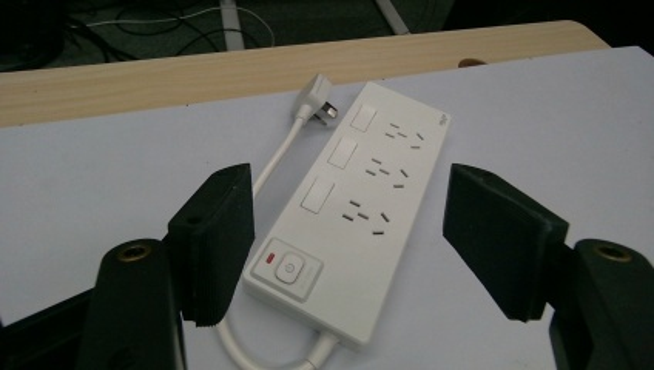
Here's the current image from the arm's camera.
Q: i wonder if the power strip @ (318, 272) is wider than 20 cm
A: No.
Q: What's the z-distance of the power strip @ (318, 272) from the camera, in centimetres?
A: 21.1 cm.
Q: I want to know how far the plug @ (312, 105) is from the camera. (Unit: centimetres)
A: 29.1 cm.
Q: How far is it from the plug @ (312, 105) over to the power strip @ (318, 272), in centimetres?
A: 14.8 cm.
